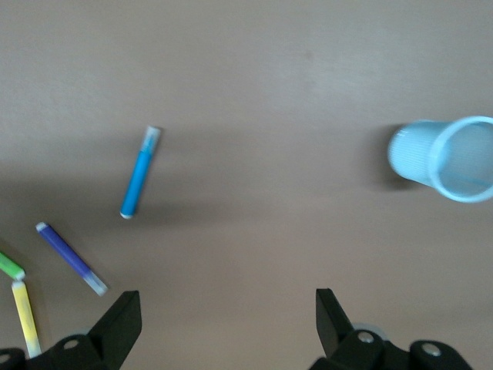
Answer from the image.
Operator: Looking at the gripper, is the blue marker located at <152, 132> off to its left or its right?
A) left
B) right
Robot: A
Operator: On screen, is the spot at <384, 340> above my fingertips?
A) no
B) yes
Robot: A
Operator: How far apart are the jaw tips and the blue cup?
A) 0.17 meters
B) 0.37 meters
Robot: B
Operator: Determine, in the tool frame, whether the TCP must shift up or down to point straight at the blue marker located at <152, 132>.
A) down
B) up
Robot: B
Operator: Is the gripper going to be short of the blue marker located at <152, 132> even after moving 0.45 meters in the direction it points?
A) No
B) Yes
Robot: A
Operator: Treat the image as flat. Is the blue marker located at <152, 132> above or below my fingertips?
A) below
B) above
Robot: B
